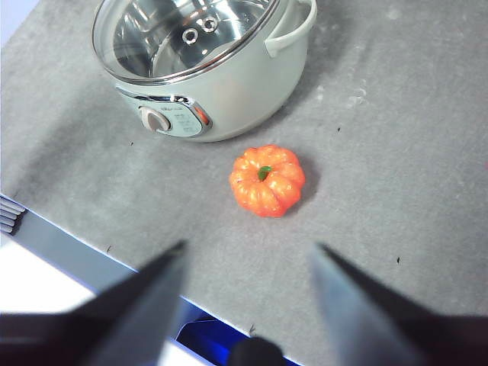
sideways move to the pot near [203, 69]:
4.4 centimeters to the left
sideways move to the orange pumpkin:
1.9 centimeters to the right
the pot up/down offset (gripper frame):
5.4 centimeters up
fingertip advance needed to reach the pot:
23.9 centimeters
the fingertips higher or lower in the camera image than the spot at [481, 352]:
higher
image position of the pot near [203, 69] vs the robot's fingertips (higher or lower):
higher
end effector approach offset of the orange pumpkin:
22.4 centimeters
